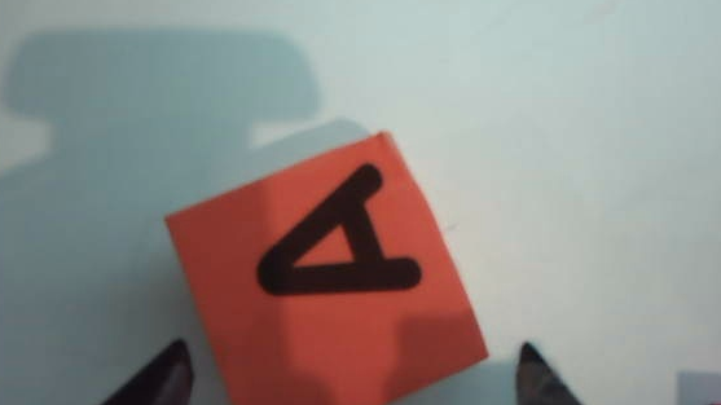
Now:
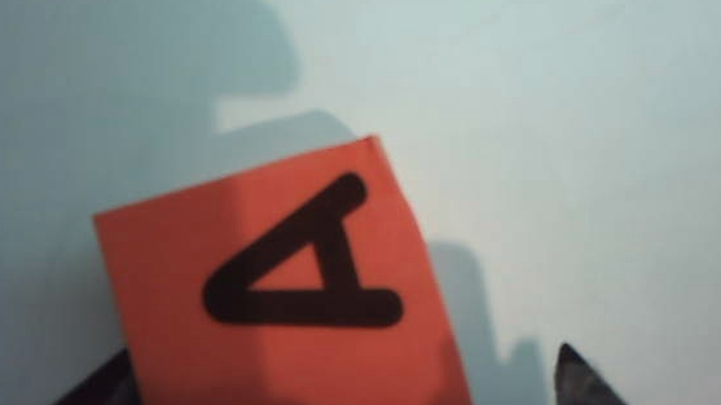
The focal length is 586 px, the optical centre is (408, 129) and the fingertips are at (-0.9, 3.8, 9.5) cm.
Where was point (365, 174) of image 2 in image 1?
[380, 164]
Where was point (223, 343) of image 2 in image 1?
[276, 311]
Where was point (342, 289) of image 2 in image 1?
[369, 260]
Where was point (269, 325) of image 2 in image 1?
[313, 294]
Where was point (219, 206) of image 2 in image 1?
[263, 201]
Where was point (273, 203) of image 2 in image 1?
[306, 195]
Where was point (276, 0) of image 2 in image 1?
[301, 29]
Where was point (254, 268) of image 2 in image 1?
[296, 249]
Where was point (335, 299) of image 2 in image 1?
[364, 269]
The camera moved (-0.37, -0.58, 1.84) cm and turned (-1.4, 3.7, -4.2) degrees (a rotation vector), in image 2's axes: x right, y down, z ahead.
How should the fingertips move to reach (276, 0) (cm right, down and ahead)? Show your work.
In image 1: (301, 29)
Lens distortion: small
Corrected for the turn = (301, 29) rotated by (1.4, -3.7, 4.2) degrees = (269, 4)
Disparity in x = 269 − 276 = -7 px, too small to triangulate
Estimated depth ≈ 15.1 cm
Right of the camera = (x − centre x) × depth ÷ focal length = (276 − 408) × 15.1 ÷ 586 = -3.4 cm
Down from the camera = (y − centre y) × depth ÷ focal length = (0 − 129) × 15.1 ÷ 586 = -3.3 cm
Offset = (right, down, depth) − fingertips = (-3.4, -3.3, 15.1) − (-0.9, 3.8, 9.5) = (-2.5, -7.1, 5.6) cm
If I closed now, would that point be between the fingertips? no
